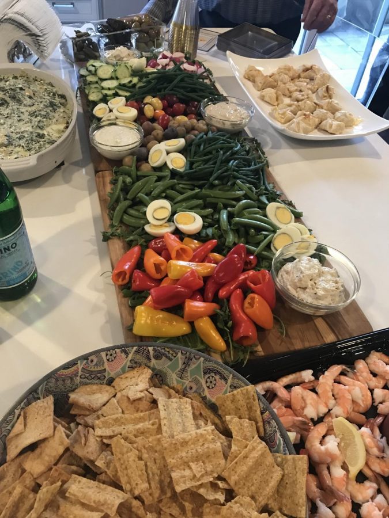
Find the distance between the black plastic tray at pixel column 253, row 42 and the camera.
137.7 cm
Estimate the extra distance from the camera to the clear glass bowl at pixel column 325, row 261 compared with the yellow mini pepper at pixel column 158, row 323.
11.7 cm
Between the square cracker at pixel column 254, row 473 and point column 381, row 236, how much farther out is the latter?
35.8 cm
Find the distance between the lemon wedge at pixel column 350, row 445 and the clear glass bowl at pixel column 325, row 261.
27.0 cm
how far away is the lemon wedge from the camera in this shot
64.2 cm
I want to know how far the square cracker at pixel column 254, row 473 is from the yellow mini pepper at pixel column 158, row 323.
21.9 cm
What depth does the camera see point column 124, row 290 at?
74.7 cm
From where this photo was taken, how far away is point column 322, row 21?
137.9 cm
